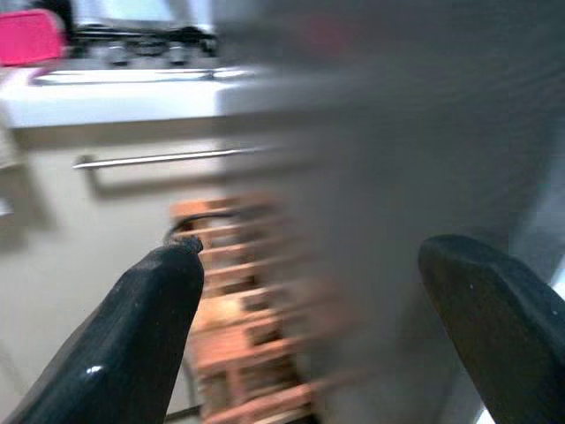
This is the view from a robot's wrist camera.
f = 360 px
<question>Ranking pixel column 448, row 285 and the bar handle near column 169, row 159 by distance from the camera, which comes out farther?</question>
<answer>bar handle near column 169, row 159</answer>
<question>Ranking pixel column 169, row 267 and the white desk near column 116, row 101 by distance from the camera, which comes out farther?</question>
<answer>white desk near column 116, row 101</answer>
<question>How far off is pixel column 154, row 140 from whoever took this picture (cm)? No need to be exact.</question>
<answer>48</answer>
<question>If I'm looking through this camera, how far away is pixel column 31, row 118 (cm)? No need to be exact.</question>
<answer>41</answer>
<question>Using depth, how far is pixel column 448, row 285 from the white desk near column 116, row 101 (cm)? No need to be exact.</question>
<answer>45</answer>
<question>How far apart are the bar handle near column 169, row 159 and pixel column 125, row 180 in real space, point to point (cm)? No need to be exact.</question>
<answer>7</answer>
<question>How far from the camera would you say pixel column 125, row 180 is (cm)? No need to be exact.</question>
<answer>49</answer>
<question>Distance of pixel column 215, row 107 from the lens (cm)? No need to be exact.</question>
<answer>47</answer>
